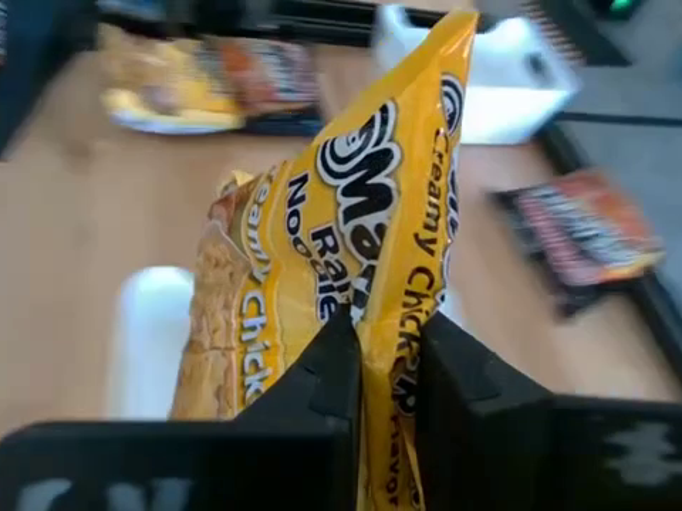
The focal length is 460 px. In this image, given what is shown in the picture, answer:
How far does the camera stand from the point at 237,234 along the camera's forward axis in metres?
0.139

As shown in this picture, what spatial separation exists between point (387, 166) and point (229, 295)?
67 mm

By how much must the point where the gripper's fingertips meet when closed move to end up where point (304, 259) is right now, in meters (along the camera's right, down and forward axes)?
(-0.016, -0.018, 0.006)

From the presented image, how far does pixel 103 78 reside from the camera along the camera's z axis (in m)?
0.444

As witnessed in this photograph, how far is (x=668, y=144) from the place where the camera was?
2.376 meters

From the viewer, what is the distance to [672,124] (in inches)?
98.13

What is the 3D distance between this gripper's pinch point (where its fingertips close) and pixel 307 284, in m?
0.020

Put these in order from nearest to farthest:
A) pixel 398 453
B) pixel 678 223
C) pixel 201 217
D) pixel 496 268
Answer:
pixel 398 453
pixel 201 217
pixel 496 268
pixel 678 223

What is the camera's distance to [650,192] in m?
2.099

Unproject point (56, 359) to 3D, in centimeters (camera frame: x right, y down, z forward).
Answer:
(-18.6, 6.8, 29.5)

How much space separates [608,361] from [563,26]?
295.6 cm

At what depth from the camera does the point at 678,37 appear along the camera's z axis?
10.131ft

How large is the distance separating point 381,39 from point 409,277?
0.520 metres

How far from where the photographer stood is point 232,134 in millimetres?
446

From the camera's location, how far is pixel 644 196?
2.077 meters

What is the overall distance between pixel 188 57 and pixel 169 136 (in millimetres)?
77

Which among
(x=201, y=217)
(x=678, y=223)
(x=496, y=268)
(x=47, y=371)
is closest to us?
(x=47, y=371)

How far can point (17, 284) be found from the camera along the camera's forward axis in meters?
0.315

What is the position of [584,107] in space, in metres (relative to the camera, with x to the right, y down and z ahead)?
(1.220, -0.745, 2.362)

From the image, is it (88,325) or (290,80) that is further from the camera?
(290,80)

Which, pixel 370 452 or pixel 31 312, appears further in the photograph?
pixel 31 312

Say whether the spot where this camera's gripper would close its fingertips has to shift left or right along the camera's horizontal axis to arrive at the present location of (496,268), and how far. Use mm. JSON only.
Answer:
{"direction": "right", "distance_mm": 137}

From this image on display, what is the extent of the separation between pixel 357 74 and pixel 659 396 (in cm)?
44.3

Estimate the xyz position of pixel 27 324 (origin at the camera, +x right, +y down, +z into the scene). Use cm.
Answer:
(-21.1, 4.6, 30.3)

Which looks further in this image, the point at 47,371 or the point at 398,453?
the point at 47,371

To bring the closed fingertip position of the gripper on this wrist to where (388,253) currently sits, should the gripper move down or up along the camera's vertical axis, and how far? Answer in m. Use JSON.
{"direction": "up", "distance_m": 0.019}

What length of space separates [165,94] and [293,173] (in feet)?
1.095
